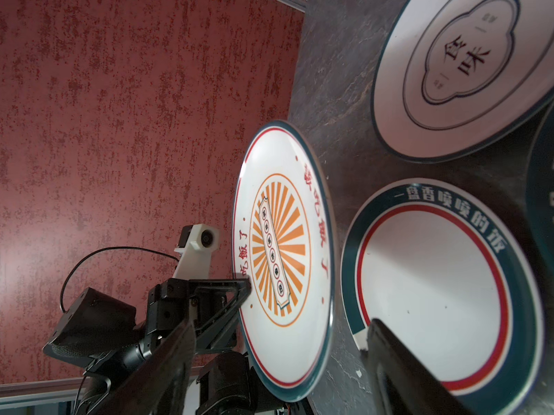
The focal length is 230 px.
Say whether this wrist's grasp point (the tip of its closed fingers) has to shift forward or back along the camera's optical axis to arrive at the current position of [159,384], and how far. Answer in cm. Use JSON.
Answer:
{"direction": "back", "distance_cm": 2.1}

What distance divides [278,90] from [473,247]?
0.584 meters

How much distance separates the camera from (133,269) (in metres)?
0.609

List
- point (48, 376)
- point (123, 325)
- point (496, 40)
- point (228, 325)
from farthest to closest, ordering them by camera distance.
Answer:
point (48, 376), point (123, 325), point (228, 325), point (496, 40)

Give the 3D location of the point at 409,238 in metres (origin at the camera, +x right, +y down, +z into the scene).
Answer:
(0.127, 0.028, 0.224)

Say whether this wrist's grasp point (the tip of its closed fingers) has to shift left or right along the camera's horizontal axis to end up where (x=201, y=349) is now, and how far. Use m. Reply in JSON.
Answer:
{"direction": "left", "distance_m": 0.074}

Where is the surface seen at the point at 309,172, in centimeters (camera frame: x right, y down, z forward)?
(1.8, -1.8, 12.8)

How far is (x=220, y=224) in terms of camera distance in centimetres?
65.7

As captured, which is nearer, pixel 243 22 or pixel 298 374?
pixel 298 374

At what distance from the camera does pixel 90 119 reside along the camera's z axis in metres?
0.518

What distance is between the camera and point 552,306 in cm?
13.8

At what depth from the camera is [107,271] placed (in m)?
0.592

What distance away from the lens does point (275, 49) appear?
0.611 meters

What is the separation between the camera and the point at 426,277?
8.10 inches

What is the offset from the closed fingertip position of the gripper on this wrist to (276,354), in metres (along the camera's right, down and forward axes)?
(0.000, 0.052, 0.077)

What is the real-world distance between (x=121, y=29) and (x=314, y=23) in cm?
42.6

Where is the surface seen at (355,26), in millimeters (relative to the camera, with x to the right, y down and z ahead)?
(122, -265, 356)

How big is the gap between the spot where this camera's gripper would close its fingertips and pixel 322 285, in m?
0.037

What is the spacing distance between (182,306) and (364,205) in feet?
0.741

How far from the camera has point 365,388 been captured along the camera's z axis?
0.865 ft

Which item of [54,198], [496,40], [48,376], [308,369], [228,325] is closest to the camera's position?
[308,369]

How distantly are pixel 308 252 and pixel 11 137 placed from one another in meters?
0.689

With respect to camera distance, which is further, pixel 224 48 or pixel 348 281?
pixel 224 48

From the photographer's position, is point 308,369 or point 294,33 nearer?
point 308,369

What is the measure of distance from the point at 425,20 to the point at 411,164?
0.445 ft

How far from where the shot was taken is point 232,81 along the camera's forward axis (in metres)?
0.594

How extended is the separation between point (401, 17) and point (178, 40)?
0.503 m
